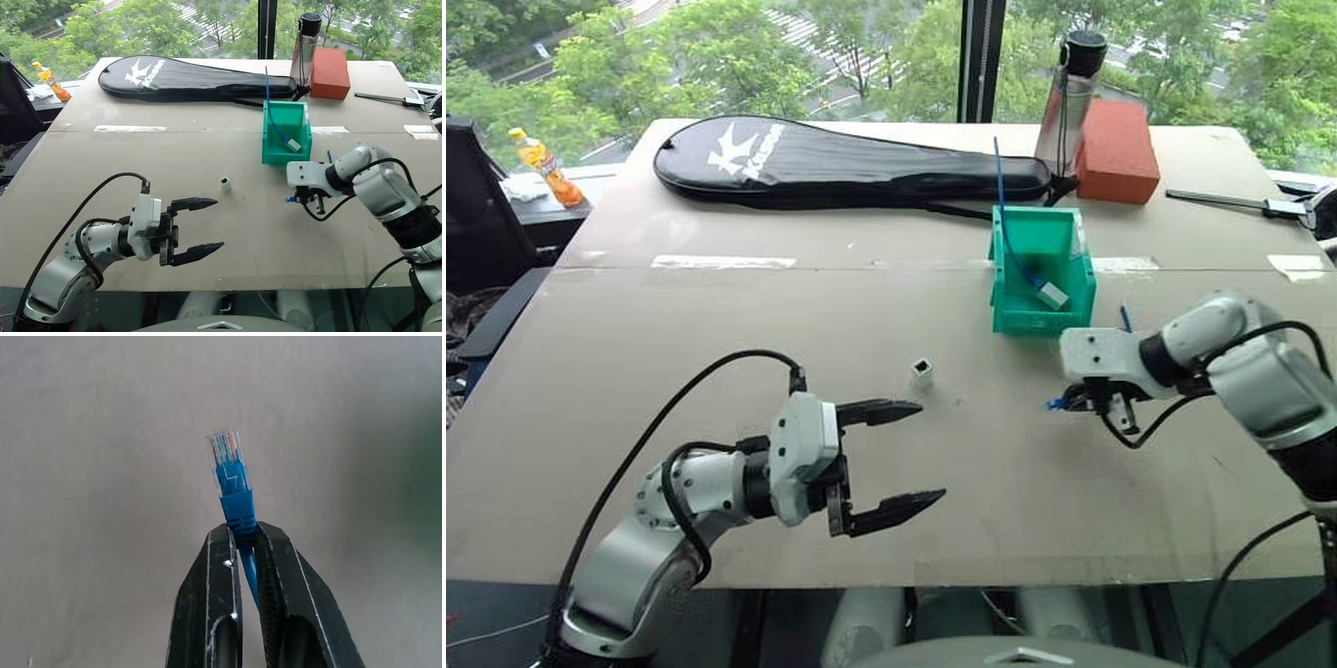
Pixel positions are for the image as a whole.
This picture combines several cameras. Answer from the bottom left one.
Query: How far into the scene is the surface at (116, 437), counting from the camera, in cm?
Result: about 11.9 cm
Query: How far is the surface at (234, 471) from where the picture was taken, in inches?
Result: about 3.7 in
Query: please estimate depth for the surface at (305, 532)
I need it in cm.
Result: about 12.3 cm
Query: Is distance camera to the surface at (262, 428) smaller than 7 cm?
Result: no
